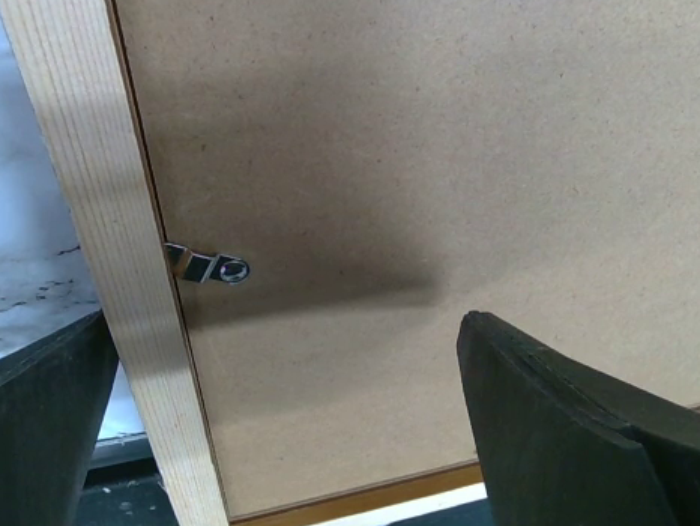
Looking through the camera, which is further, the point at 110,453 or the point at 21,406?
the point at 110,453

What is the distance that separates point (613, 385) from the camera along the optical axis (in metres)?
0.097

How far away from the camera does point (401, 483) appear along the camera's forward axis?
9.05 inches

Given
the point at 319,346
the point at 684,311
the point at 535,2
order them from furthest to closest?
the point at 684,311
the point at 319,346
the point at 535,2

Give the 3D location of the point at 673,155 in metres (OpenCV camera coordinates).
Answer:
(0.088, -0.029, 0.163)

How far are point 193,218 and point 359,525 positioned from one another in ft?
0.500

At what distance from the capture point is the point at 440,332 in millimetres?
181

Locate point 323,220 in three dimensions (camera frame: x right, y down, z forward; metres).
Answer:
(-0.006, -0.010, 0.142)

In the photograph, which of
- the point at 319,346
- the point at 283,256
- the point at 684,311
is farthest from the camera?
the point at 684,311

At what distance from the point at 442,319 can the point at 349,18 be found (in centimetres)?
9.4

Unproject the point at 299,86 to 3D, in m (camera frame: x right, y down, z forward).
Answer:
(-0.010, -0.036, 0.119)

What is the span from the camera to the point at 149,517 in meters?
0.217

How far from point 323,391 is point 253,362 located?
1.10 inches

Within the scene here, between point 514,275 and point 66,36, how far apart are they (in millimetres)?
132

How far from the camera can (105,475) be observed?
197 mm

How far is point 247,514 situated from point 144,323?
0.113 m

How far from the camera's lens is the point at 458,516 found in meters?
0.285

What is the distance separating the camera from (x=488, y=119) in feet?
0.453

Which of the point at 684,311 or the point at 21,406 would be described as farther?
the point at 684,311

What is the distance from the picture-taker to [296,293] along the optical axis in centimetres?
15.4

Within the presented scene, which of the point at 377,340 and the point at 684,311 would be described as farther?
the point at 684,311

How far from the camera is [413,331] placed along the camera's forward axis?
0.581ft
